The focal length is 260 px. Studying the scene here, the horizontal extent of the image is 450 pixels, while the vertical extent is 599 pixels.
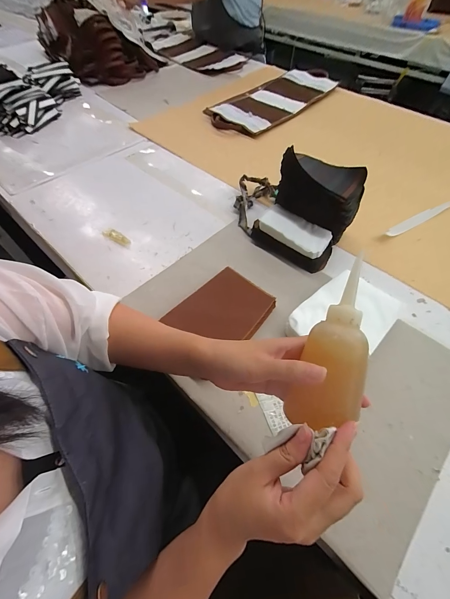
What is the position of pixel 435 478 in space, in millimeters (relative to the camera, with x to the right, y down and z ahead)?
(286, 244, 360)

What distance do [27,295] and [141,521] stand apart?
25.5cm

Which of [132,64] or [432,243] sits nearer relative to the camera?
[432,243]

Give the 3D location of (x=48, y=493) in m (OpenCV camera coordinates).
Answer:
(-0.140, 0.154, 0.209)

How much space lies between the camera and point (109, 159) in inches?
31.81

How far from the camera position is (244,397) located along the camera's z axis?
0.417 metres

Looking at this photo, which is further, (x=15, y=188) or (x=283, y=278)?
(x=15, y=188)

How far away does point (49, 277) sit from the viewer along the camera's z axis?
0.325m

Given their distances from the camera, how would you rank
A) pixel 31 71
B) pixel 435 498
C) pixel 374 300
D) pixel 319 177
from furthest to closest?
1. pixel 31 71
2. pixel 319 177
3. pixel 374 300
4. pixel 435 498

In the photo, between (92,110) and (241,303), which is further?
(92,110)

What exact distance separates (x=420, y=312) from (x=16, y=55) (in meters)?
1.919

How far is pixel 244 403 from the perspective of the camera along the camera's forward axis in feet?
1.352

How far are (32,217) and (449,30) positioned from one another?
231.0 centimetres

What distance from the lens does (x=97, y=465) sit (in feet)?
0.794

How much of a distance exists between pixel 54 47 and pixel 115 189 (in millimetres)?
959

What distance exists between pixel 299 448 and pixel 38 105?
1.216 meters

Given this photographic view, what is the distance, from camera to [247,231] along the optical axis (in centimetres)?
62.8

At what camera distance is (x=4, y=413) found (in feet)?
0.587

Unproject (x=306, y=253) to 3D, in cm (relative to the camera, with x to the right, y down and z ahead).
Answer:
(16.7, -9.4, 54.1)

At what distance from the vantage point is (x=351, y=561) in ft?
1.024

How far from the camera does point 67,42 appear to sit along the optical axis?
1047mm

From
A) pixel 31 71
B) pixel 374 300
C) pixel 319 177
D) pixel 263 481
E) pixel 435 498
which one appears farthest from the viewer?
pixel 31 71

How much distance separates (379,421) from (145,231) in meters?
0.589
